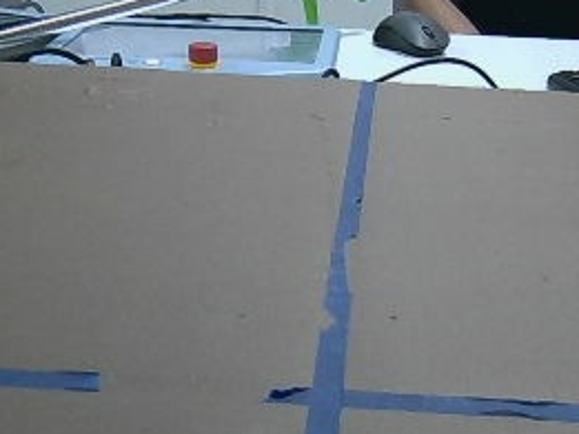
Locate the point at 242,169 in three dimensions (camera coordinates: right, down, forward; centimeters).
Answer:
(-2.3, -2.3, 51.9)

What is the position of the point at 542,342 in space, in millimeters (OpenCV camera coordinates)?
(89, 44, 356)

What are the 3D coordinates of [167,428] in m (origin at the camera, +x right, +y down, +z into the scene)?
(-0.036, 0.062, 0.300)

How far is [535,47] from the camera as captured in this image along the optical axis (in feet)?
4.272

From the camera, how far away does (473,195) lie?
1.611ft

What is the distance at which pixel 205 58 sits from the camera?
1.001m

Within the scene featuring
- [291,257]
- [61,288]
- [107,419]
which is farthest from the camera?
[291,257]

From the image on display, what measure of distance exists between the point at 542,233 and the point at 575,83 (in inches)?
25.82

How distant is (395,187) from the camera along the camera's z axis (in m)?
0.501

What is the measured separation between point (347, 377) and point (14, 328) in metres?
0.117

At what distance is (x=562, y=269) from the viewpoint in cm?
41.6

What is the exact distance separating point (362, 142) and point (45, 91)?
0.204 meters

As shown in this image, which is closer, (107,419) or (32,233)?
(107,419)

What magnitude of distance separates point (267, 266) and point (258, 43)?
73.6 centimetres

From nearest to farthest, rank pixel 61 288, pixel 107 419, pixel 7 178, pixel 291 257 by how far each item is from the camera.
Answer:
pixel 107 419, pixel 61 288, pixel 291 257, pixel 7 178

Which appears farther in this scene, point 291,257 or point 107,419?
point 291,257

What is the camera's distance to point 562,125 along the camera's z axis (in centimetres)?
60.9

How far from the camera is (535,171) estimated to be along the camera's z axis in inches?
20.83

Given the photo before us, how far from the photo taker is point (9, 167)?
51.2 cm

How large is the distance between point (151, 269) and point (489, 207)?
16.7 cm

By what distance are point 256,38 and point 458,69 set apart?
0.762ft

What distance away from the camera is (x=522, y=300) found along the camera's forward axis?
1.266 feet

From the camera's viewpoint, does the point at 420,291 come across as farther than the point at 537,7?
No
